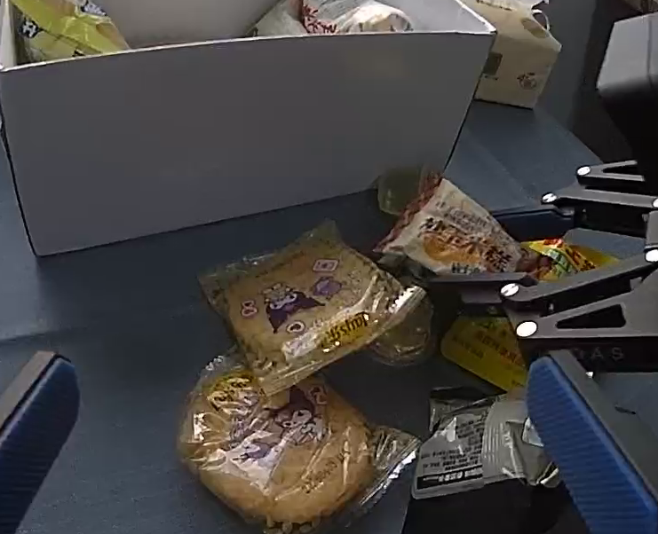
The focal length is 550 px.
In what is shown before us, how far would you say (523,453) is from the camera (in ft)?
0.642

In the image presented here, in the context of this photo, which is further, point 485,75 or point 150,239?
point 485,75

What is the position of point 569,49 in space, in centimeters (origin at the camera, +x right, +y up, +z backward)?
(37.4, 32.2, -73.0)

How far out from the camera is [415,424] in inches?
10.39

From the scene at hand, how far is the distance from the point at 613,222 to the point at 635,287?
6.3cm

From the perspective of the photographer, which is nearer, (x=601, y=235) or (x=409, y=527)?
(x=409, y=527)

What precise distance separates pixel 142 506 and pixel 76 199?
0.157 metres

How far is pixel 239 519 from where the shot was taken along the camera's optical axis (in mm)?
217

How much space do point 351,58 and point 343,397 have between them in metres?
0.176

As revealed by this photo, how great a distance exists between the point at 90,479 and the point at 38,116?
16.5cm

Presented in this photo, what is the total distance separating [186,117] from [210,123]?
0.046 feet

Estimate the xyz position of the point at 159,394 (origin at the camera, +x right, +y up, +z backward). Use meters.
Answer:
(-0.080, -0.062, -0.247)

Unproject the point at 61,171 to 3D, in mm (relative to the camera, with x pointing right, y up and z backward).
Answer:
(-133, 45, -245)

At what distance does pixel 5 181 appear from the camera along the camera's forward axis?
31.0cm

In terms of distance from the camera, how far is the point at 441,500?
8.38 inches

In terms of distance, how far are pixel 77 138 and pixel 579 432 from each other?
0.238 m

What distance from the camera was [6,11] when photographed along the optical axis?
263mm

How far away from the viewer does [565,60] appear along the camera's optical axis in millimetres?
746

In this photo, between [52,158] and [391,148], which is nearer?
[52,158]

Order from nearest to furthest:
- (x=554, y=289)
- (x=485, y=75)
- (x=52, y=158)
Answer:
(x=554, y=289) < (x=52, y=158) < (x=485, y=75)

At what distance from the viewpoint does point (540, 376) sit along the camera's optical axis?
0.111 m

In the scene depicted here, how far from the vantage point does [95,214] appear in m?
0.276

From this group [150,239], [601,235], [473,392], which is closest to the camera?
[473,392]
